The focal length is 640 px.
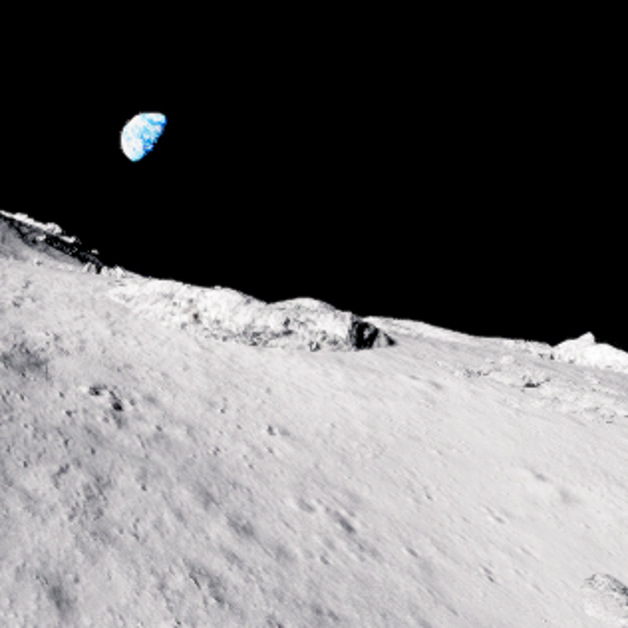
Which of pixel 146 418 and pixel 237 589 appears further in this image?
pixel 146 418

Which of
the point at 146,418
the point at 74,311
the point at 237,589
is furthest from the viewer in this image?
the point at 74,311

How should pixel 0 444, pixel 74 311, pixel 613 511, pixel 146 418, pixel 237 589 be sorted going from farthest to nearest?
pixel 74 311 → pixel 613 511 → pixel 146 418 → pixel 0 444 → pixel 237 589

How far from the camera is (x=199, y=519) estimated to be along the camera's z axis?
46.3ft

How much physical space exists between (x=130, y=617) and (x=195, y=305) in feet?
72.9

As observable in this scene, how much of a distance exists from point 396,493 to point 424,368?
13.5 metres

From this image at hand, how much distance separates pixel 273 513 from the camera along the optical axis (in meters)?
15.6

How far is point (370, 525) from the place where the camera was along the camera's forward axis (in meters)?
16.7

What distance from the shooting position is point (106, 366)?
2242cm

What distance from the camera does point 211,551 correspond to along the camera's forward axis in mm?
13080

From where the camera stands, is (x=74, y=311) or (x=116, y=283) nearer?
(x=74, y=311)

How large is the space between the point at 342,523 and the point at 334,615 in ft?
12.5

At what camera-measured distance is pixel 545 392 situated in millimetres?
30627

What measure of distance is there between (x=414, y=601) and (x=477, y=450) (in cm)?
1017

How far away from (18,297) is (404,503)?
21642mm

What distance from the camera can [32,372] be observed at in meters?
19.1

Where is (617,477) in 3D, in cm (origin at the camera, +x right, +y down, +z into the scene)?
(970, 545, 2337)

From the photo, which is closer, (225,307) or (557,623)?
(557,623)

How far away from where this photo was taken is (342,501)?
17505 mm

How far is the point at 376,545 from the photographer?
1578cm

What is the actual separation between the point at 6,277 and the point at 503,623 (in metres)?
31.7

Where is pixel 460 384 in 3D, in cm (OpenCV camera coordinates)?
(623, 320, 3034)

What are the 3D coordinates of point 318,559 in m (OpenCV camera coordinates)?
(0.00, 5.42, 14.32)
